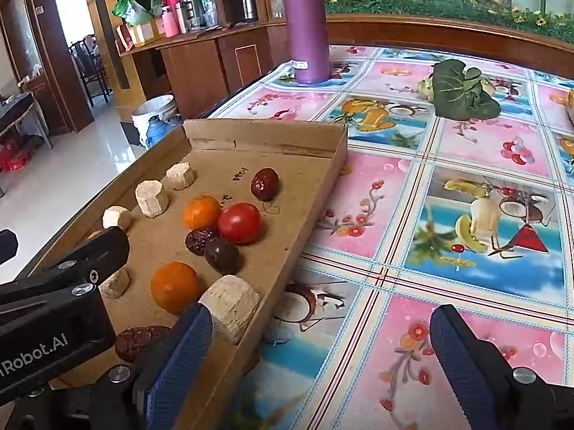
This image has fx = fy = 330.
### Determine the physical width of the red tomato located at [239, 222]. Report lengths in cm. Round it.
About 3 cm

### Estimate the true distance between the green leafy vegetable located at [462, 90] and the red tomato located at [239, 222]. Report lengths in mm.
About 317 mm

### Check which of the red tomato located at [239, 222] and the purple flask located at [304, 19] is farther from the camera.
The purple flask

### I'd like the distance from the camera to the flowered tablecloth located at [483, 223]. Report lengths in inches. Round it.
About 9 in

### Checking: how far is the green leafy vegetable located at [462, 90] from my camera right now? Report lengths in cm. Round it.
About 36 cm

